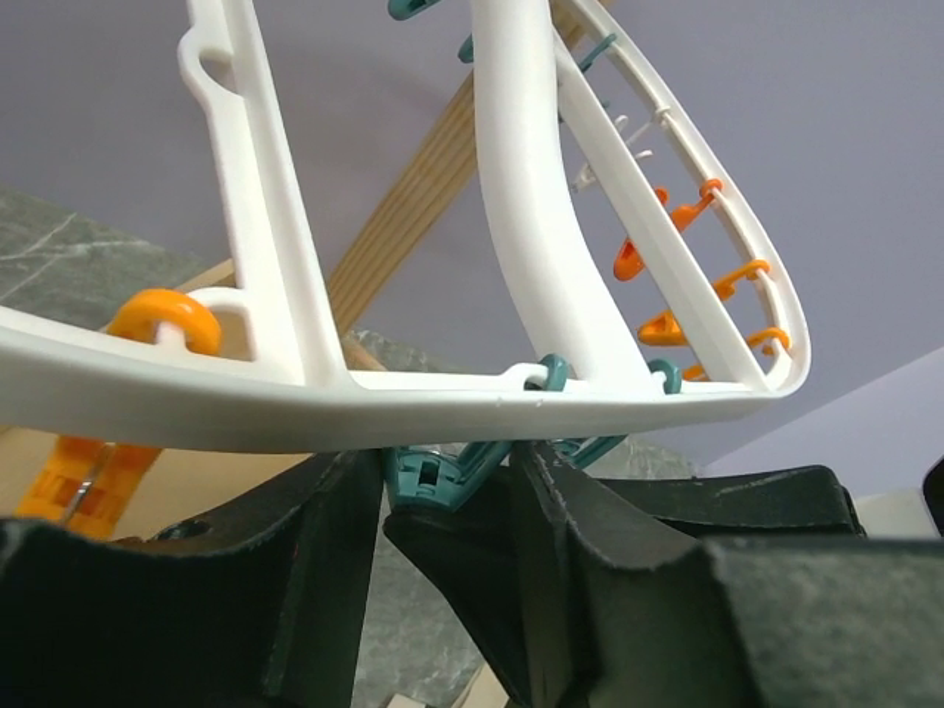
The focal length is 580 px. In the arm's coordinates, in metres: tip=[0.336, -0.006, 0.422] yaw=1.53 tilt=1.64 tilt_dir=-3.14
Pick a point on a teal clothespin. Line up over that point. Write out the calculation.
Teal clothespin: at (429, 475)
Spot straight below the gripper: (447, 426)
Error right in the picture ≈ 0.003 m
Error up in the picture ≈ -0.008 m
Picture right, in the arm's axes = (cos(yaw), sin(yaw)) = (cos(1.53), sin(1.53)) = (0.041, 0.999)
Picture up, in the arm's axes = (-sin(yaw), cos(yaw)) = (-0.999, 0.041)
Move = error right × picture right + error up × picture up = 0.003 × (0.041, 0.999) + (-0.008) × (-0.999, 0.041) = (0.008, 0.003) m
Goal = tip + move = (0.336, -0.006) + (0.008, 0.003) = (0.344, -0.003) m
Length of the move = √(0.008² + 0.003²) = 0.009 m
Lined up before moving (within 0.02 m)? 0.009 < 0.02, so yes
